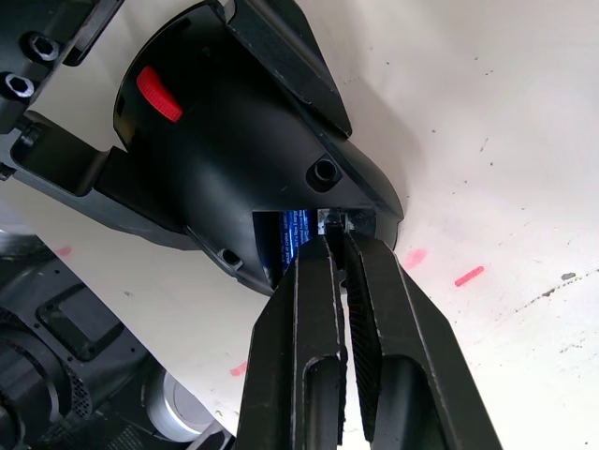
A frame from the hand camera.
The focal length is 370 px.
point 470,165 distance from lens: 11.8 centimetres.
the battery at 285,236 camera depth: 11.5 centimetres.
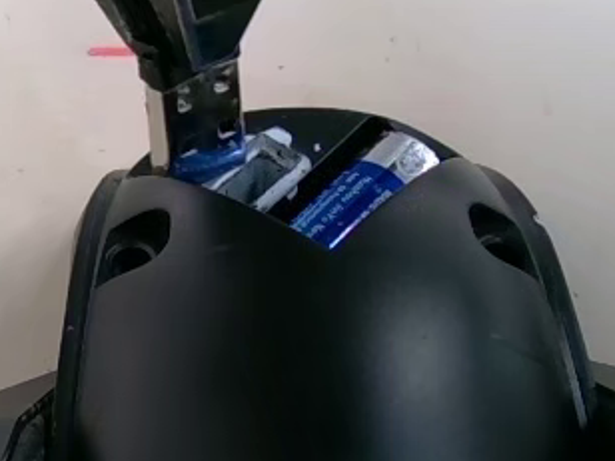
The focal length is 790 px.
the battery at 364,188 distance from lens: 9.6 centimetres.
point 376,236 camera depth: 8.9 centimetres.
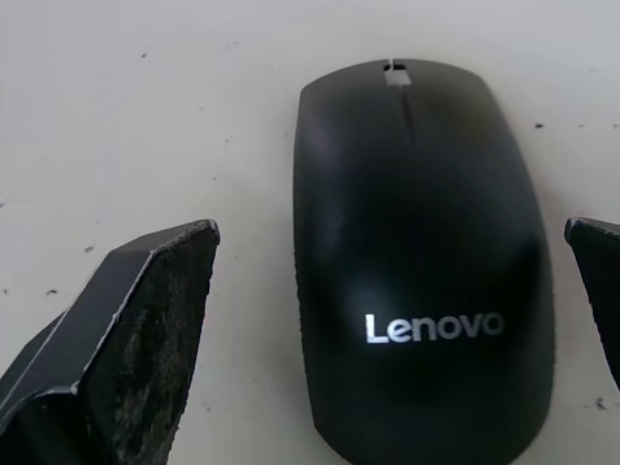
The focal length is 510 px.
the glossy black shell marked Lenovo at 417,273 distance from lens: 9.6 centimetres.
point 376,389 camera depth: 9.7 centimetres.
